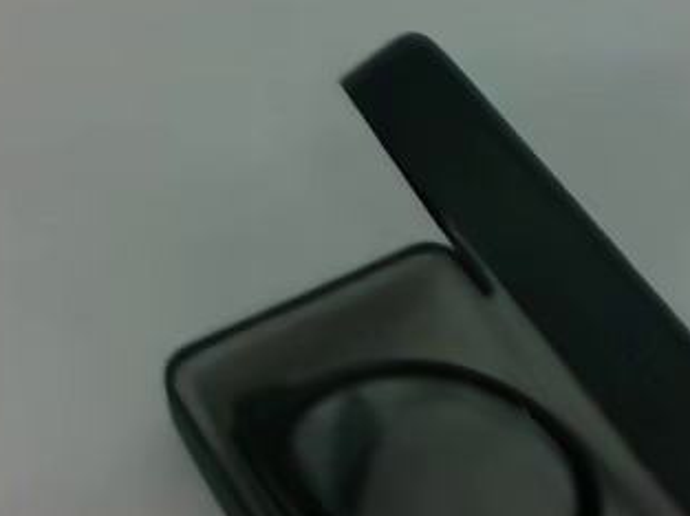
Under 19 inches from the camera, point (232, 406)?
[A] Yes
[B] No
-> A
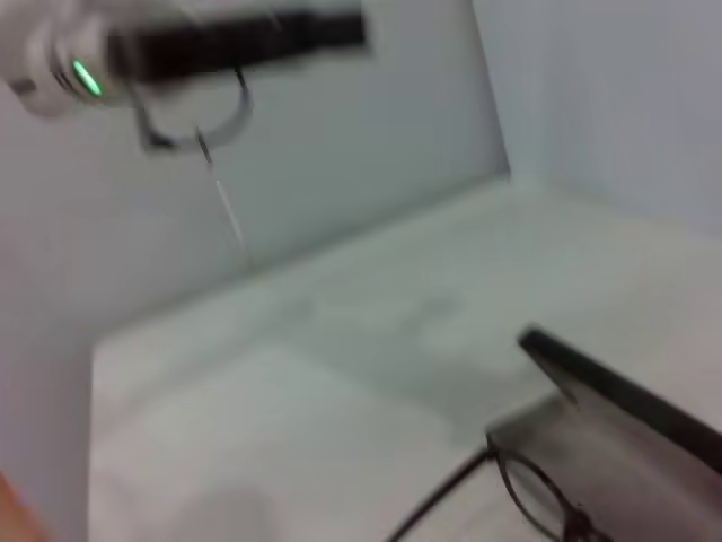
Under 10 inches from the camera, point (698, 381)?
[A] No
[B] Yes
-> A
